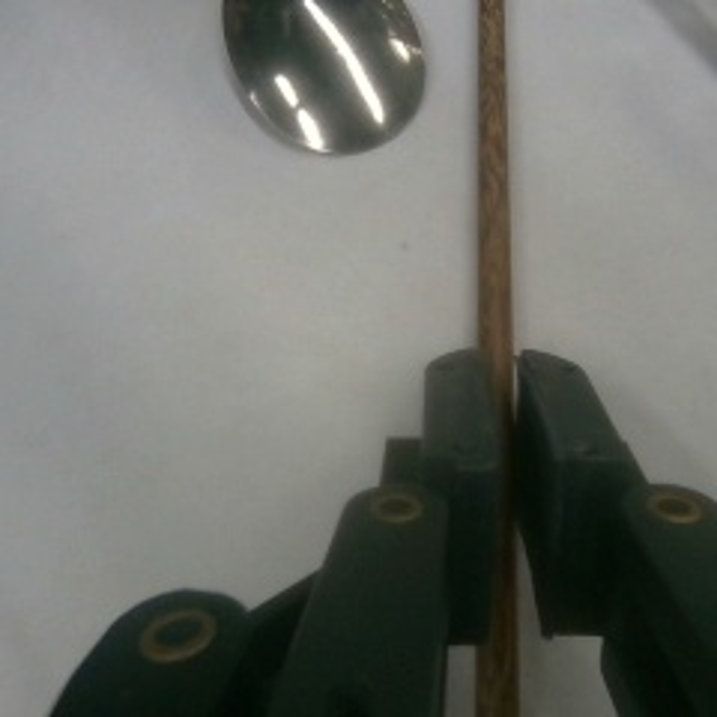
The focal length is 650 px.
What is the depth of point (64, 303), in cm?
12.1
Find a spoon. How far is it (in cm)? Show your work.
Position in the image: (324, 52)
Edge pixels: (240, 77), (422, 77)
Apparent size = 422 − 240 = 182 px
Real size ≈ 3.7 cm
Distance = focal length × real size / apparent size = 650 × 3.7 / 182 = 13.2 cm
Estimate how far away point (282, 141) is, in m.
0.129
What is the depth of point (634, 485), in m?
0.071
